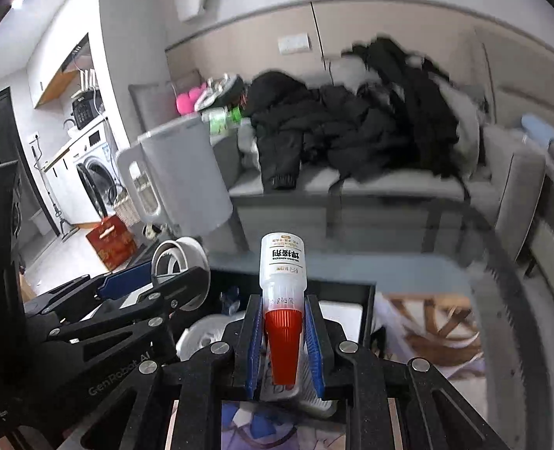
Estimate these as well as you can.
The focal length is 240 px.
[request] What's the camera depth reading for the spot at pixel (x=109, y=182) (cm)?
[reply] 126.7
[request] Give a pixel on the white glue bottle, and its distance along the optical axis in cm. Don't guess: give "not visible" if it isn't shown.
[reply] (x=282, y=282), 11.8 cm
